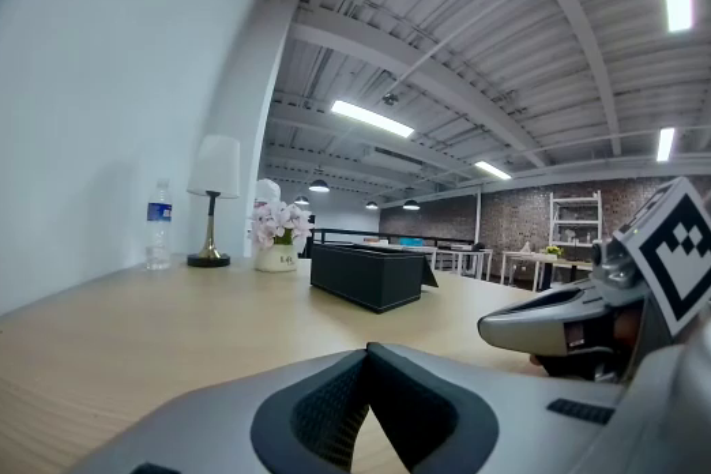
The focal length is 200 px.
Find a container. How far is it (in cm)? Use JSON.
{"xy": [367, 274], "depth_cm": 32.2}
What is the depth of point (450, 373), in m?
0.071
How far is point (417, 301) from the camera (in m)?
0.375
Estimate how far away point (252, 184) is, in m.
1.162
